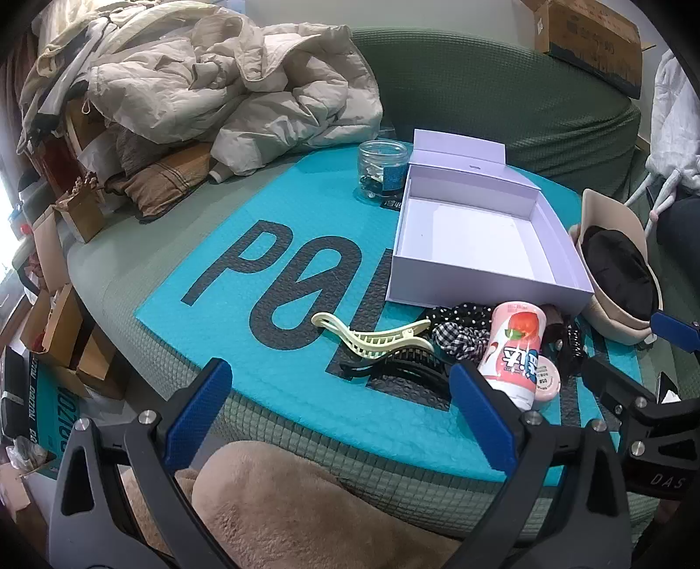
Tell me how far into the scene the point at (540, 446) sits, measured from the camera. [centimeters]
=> 5.1cm.
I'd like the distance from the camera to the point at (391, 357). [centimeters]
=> 23.0cm.
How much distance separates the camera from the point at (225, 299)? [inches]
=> 12.1in.
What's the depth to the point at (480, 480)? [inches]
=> 6.1in.
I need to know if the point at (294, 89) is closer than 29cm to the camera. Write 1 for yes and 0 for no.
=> 0
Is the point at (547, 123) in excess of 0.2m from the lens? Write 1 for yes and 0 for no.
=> 1
